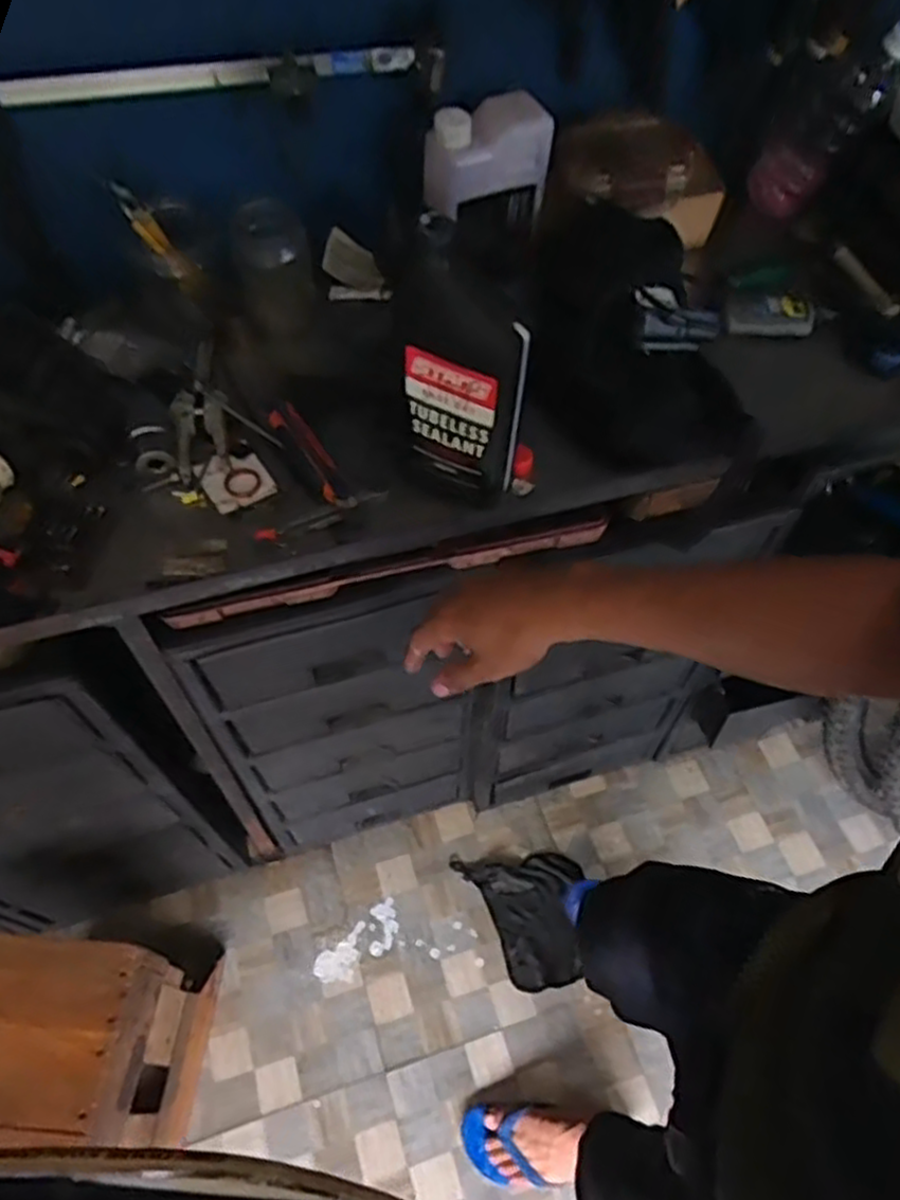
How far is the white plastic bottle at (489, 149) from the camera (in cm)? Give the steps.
Edges: (514, 90), (514, 224)
True size ≈ 14.3 cm
Size in pixels = 224 - 90 = 134 px
Focal length ≈ 770 px
Distance from the camera = focal length × true size / size in pixels = 770 × 14.3 / 134 = 82.2 cm
